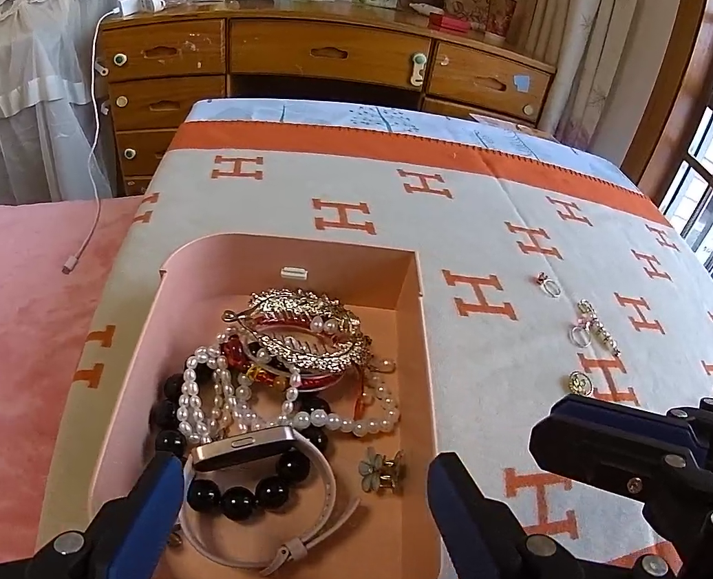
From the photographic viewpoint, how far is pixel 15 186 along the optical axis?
0.948 metres

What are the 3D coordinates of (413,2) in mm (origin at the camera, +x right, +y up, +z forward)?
(238, 1033, 1254)

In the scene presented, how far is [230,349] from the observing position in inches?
7.65

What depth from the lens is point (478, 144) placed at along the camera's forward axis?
51.1 cm

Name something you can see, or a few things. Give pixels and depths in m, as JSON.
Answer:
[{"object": "pink jewelry box", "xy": [424, 367], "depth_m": 0.182}]

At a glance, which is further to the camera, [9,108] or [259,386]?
[9,108]

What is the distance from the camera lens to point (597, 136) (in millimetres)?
1003

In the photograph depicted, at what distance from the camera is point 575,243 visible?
37.6 centimetres

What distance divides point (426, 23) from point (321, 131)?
823mm

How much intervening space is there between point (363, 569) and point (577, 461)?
102mm

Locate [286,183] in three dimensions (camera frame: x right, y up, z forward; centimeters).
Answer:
(-5.9, 9.4, 35.9)

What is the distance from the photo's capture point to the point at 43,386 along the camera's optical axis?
0.309m

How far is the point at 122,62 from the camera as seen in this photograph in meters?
0.861

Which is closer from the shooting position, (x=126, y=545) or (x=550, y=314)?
(x=126, y=545)

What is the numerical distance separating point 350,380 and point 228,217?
169mm

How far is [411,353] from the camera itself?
209mm

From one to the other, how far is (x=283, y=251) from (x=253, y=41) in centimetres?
91.6

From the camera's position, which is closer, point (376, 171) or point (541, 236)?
point (541, 236)
